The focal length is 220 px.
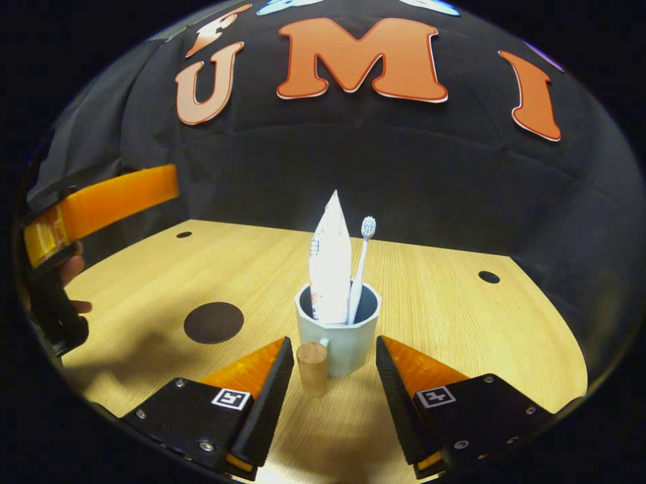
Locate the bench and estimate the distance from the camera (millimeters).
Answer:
(477,329), 252 millimeters

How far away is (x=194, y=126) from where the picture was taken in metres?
0.544

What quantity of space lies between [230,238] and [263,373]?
1.826 ft

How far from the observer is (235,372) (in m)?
0.092

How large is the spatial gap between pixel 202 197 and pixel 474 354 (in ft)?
3.057

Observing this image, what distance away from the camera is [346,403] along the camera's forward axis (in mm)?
166

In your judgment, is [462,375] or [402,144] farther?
[402,144]

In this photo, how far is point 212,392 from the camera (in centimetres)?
6.2

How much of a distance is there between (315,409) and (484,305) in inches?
13.73

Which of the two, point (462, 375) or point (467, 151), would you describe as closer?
point (462, 375)

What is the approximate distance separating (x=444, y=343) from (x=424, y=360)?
19.8cm

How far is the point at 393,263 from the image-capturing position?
472 millimetres

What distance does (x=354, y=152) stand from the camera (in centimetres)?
47.1

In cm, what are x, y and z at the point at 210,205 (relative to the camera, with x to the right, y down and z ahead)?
(-42.5, -16.0, 73.4)

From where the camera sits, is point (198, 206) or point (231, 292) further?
point (198, 206)

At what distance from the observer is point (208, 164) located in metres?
0.621

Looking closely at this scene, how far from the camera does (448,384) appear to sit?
70 millimetres

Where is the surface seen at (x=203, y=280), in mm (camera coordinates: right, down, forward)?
(-242, 87, 384)

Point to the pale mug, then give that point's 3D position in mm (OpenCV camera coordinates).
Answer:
(339, 336), at (13, 89, 164)
